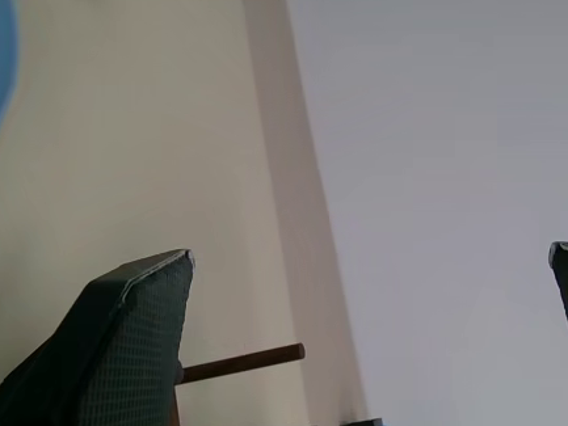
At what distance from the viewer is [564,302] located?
9.4cm

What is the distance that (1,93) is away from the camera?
219 mm

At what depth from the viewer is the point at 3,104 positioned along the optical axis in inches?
8.60

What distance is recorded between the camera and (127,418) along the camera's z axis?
0.072 m

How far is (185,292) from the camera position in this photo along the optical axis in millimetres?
100

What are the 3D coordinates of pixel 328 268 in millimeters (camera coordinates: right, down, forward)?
(59, 71, 665)

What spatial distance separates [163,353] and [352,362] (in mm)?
589

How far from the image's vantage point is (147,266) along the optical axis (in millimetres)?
86

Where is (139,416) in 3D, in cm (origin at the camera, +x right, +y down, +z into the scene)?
(-2.1, 2.9, 7.5)

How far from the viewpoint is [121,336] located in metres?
0.070

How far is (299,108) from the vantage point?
73.5cm

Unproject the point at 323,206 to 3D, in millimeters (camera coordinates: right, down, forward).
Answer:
(56, -9, 720)

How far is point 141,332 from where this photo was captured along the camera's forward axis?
0.248 ft
